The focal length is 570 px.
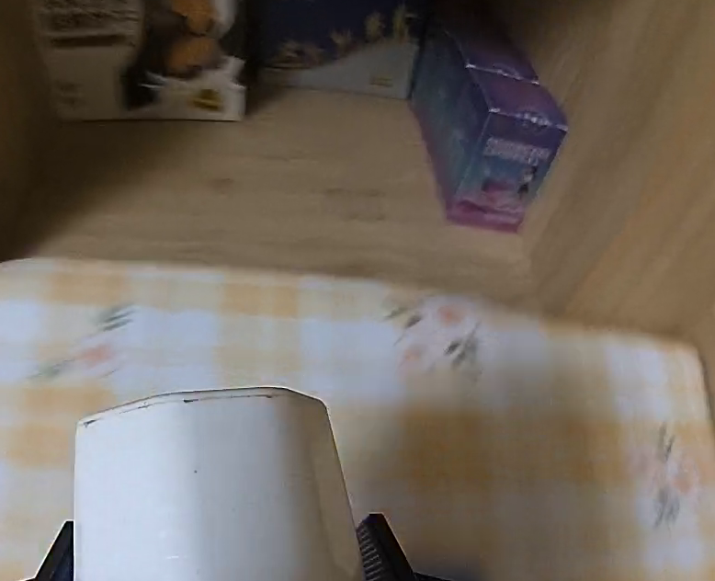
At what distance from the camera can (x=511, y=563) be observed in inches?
10.61

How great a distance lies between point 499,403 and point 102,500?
284 mm

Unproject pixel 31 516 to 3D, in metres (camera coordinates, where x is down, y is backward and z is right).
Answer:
(0.107, -0.226, -0.156)

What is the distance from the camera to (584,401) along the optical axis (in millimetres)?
348

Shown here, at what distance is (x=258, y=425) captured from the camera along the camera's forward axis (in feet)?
0.29

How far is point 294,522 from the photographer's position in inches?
3.25

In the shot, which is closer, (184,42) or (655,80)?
(655,80)

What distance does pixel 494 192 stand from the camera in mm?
438

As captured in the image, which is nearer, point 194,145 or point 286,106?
point 194,145

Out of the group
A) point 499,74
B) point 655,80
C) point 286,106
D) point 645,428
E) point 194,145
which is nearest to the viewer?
point 655,80

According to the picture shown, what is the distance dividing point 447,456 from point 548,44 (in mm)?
327

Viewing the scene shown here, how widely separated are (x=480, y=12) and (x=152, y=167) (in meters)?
0.34

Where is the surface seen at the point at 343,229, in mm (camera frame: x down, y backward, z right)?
(-46, -430, -10)

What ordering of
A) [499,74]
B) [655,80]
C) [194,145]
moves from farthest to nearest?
[194,145]
[499,74]
[655,80]

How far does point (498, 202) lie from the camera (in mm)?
446

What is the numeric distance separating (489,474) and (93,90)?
435mm

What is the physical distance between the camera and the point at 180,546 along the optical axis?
74mm

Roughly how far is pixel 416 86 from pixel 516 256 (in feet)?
0.68

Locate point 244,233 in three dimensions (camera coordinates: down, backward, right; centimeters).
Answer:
(-4.2, -40.6, -8.0)

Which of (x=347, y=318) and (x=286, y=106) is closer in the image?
(x=347, y=318)

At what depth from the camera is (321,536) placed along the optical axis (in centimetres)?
8.5

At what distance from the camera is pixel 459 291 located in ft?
1.36

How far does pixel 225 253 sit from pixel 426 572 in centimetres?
24.8
